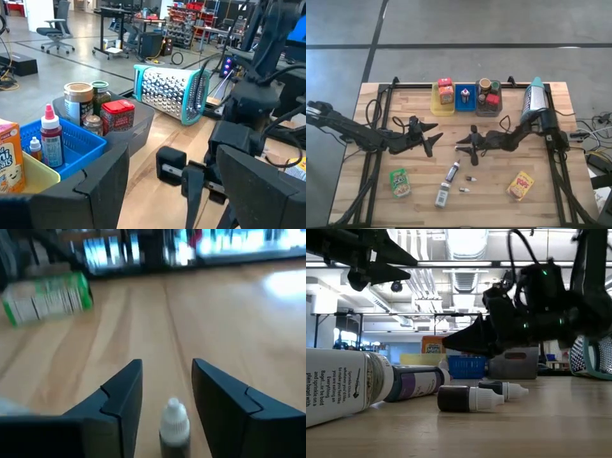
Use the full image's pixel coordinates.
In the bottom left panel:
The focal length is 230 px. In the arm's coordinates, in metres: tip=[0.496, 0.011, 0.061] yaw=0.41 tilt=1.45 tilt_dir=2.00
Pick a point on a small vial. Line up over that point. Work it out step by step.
Small vial: pixel (173, 424)
Going straight down, the gripper lands at: (177, 414)
Gap right in the image ≈ -0.003 m
Gap up in the image ≈ -0.003 m
Image right, in the arm's axes = (cos(yaw), sin(yaw)) = (cos(0.41), sin(0.41)) = (0.917, 0.399)
Image up, in the arm's axes = (-sin(yaw), cos(yaw)) = (-0.399, 0.917)
Move = gap right × image right + gap up × image up = -0.003 × (0.917, 0.399) + (-0.003) × (-0.399, 0.917) = (-0.002, -0.004) m
Target = tip + move = (0.496, 0.011) + (-0.002, -0.004) = (0.494, 0.007) m
Distance to move = √((-0.002)² + (-0.004)²) = 0.004 m
Already lined up (within 0.02 m)? 0.004 < 0.02, so yes
